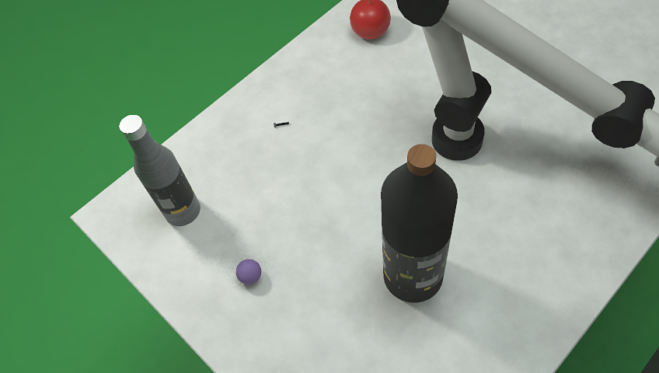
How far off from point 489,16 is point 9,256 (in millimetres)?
1881

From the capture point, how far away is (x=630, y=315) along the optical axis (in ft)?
5.83

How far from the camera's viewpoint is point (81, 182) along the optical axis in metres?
2.20

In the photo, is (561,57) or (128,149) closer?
(561,57)

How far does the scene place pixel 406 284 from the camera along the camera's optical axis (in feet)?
2.70

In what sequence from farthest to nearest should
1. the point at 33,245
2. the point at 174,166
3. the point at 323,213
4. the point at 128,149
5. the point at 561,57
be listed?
the point at 128,149
the point at 33,245
the point at 323,213
the point at 174,166
the point at 561,57

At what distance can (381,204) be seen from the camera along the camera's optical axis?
70.7cm

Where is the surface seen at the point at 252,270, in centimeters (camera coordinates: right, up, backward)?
(-11.2, -12.2, -88.8)

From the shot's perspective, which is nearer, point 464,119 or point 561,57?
point 561,57

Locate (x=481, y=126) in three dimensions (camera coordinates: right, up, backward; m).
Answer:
(0.246, 0.098, -0.985)

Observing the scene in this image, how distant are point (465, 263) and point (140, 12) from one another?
7.262 feet

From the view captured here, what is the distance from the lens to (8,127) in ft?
7.78

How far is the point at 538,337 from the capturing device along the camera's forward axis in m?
0.83

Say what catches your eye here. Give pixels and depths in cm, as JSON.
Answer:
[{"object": "bottle", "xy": [416, 225], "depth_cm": 67.8}, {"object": "ball", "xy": [248, 271], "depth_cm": 88.5}]

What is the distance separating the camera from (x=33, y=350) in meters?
1.88

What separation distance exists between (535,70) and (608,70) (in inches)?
13.50

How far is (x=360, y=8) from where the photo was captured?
3.628ft

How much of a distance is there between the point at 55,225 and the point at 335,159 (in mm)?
1471
